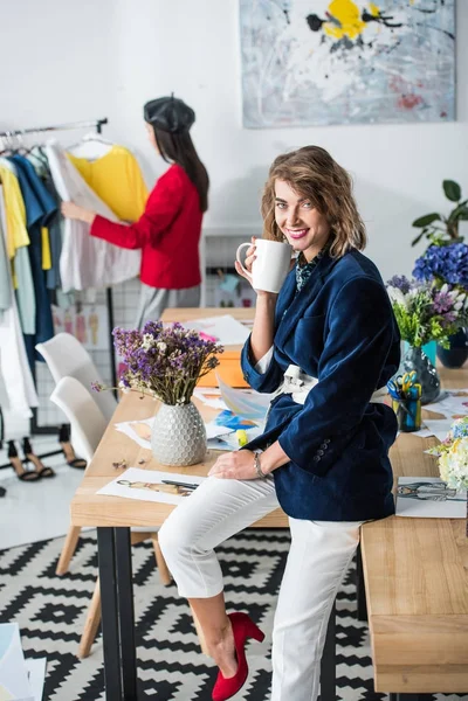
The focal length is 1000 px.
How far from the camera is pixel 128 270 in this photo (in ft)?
14.8

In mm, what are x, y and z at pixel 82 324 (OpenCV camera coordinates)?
(-730, -127, 4805)

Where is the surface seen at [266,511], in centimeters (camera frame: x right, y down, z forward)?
(7, 34, 210)

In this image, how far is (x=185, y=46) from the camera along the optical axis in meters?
4.66

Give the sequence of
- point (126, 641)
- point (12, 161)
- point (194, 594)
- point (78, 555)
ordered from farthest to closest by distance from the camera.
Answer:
point (12, 161) > point (78, 555) > point (126, 641) > point (194, 594)

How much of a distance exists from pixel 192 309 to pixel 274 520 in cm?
197

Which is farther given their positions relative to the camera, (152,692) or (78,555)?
(78,555)

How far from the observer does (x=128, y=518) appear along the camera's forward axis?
6.98 ft

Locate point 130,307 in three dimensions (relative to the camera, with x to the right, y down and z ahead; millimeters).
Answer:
(-501, -207, 4828)

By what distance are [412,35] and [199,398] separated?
2.52 metres

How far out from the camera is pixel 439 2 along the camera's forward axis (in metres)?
4.55

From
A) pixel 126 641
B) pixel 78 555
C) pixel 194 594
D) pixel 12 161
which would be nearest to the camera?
pixel 194 594

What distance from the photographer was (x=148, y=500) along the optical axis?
2.13 meters

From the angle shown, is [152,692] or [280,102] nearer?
[152,692]

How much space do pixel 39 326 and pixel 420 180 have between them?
1939 millimetres

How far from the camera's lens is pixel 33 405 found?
168 inches

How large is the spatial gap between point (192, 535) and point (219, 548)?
1.56 meters

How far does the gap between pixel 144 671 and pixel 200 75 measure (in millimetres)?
2914

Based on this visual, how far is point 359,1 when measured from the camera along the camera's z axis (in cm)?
457

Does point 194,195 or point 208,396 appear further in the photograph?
point 194,195

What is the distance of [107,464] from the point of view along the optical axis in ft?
7.71

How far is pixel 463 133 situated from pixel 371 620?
3527 mm

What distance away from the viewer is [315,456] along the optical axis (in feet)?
6.28
